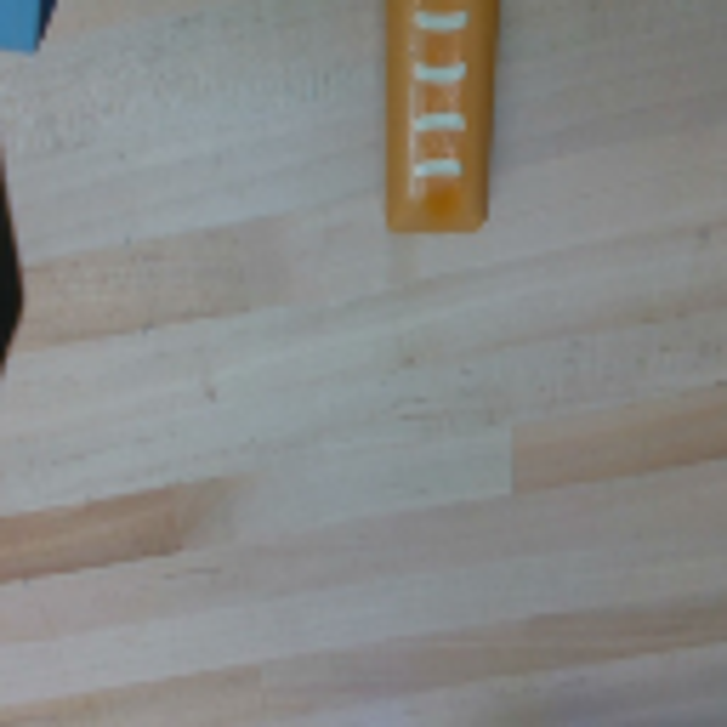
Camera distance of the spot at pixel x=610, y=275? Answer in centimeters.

36.3 cm from the camera.

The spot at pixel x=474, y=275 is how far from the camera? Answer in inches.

14.3 in or so.

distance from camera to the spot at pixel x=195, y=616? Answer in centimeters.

Maybe 43.7 cm.

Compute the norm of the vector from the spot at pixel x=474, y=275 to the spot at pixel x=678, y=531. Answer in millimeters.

I get 173 mm.

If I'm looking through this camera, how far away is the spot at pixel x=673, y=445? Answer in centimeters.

Approximately 39.4 cm.

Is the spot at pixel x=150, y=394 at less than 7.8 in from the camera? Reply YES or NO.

NO

